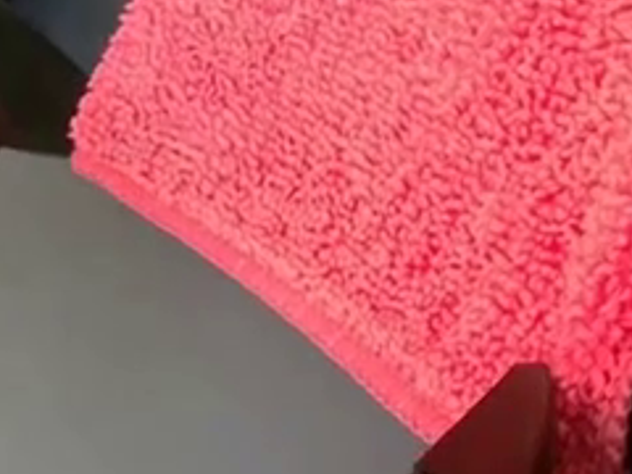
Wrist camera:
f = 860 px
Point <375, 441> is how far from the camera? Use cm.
Roughly 13.6 cm
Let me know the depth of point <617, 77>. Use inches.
Roughly 4.2 in
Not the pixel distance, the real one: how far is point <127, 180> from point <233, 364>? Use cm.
Roughly 4.6 cm
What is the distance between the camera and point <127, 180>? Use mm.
Roughly 185 mm
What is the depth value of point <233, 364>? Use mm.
Roughly 166 mm
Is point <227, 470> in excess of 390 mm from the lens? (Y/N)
N
